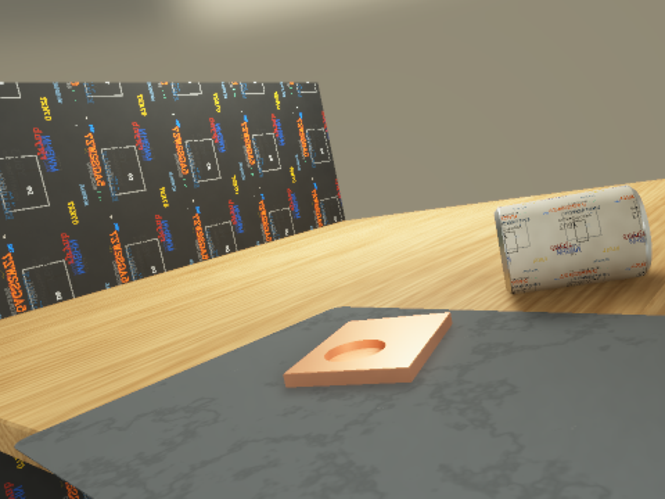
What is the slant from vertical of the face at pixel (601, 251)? approx. 9°
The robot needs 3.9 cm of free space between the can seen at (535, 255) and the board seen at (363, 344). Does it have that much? yes
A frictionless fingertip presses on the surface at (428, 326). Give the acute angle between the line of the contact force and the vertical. approx. 1°
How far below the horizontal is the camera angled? approx. 7°
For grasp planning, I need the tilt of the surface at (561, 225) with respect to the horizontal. approx. 60°
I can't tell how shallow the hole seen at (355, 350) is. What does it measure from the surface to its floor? approx. 0.6 cm
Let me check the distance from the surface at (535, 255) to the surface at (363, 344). approx. 15.2 cm
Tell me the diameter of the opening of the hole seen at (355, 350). approx. 4.2 cm
